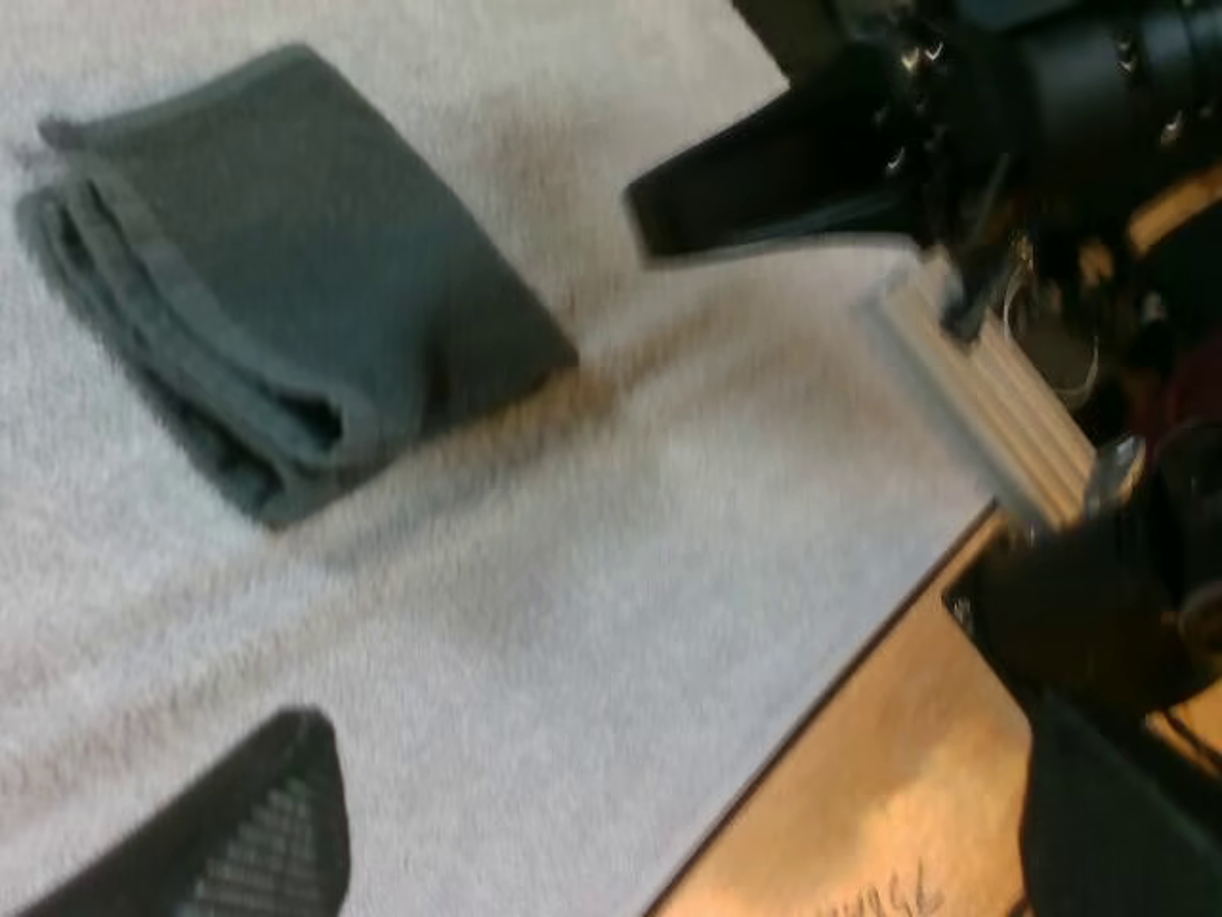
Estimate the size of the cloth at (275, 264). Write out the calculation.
Actual size ≈ 15.1 cm
Edges: (151, 107), (413, 440)
Size in the image = √((413 − 151)² + (440 − 107)²) = 424 px
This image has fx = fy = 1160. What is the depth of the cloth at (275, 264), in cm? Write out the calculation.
Distance = focal length × actual size / size in the image = 1160 × 15.1 / 424 = 41.3 cm
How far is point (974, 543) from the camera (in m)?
0.568
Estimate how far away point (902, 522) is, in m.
0.546
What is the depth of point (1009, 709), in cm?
53.3
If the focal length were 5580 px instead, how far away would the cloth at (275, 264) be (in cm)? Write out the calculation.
Distance = focal length × actual size / size in the image = 5580 × 15.1 / 424 = 198.7 cm
